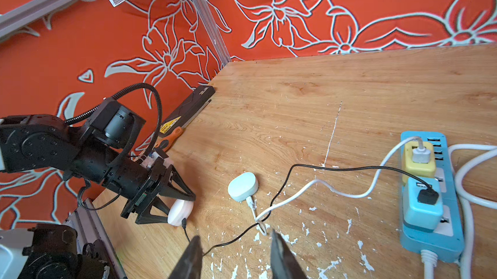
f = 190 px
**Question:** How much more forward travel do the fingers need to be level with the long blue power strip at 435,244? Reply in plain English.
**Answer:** 7.5 cm in the pointing direction.

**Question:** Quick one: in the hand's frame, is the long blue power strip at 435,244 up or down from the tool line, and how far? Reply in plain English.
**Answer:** It's 10.3 cm down.

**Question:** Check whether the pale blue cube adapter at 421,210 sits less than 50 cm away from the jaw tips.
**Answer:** yes

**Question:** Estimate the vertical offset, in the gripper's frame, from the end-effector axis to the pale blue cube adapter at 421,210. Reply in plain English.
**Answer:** Go 6.3 cm down.

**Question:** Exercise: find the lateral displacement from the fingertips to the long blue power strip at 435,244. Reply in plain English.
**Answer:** Looks like 21.0 cm right.

